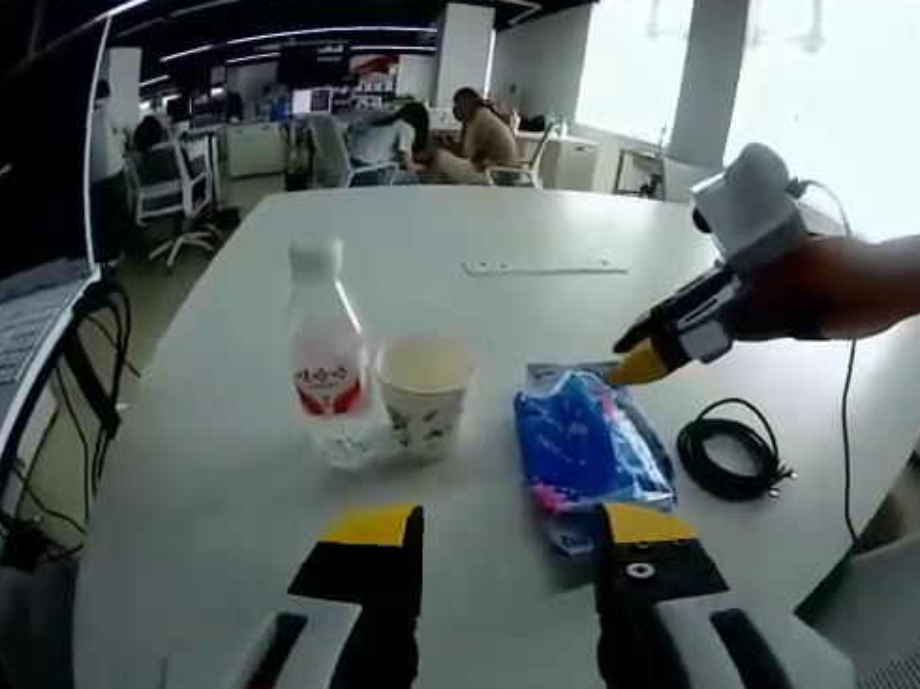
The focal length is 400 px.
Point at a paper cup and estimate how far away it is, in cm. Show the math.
Position in the image: (425, 370)
Edge pixels: (401, 445), (434, 336)
Apparent size = sqrt((434 - 401)**2 + (445 - 336)**2) = 114 px
True size ~ 8.8 cm
Depth = focal length * true size / apparent size = 400 * 8.8 / 114 = 30.9 cm
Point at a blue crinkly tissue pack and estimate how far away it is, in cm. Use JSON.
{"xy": [592, 451], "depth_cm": 29.4}
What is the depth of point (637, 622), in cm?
5.8
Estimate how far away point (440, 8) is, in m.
4.564
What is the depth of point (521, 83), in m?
5.235
